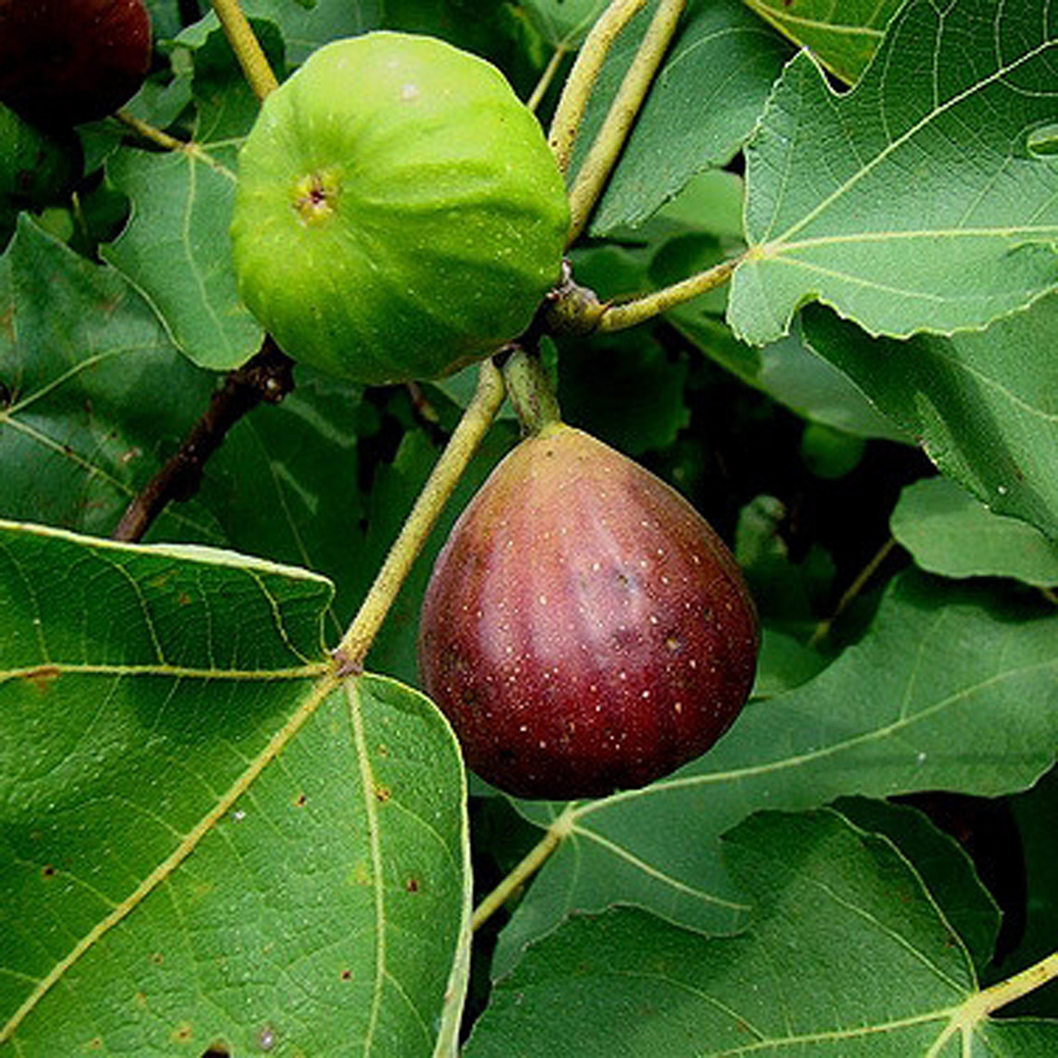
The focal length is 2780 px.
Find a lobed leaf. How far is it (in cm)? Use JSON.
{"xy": [192, 217], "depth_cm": 45.0}
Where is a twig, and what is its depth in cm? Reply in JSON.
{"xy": [421, 520], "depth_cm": 38.6}
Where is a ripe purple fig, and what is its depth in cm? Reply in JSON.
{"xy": [584, 625], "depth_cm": 36.6}
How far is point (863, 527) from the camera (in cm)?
54.3
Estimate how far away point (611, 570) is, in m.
0.369
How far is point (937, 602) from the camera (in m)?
0.479
